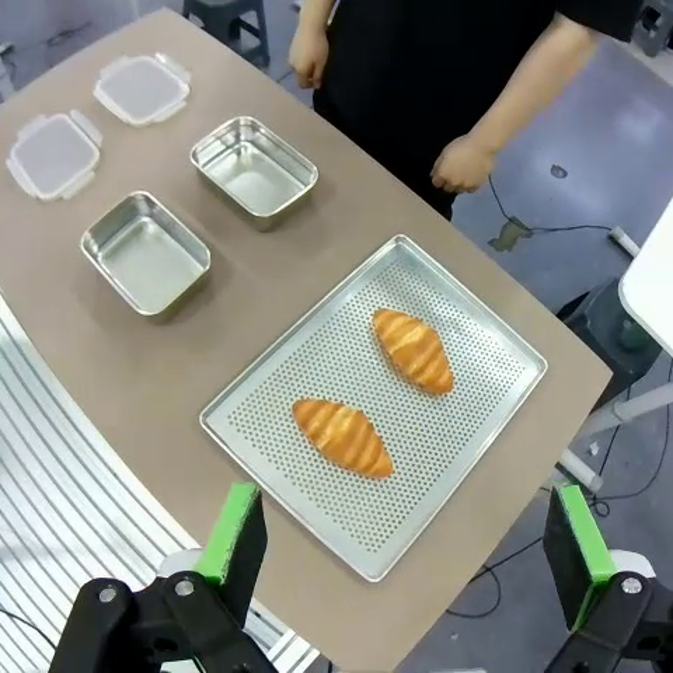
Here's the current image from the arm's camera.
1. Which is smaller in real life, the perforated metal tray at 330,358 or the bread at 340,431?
bread
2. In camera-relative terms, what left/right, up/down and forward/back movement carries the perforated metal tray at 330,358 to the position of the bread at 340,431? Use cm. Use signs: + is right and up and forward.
(+2.4, -8.6, -7.9)
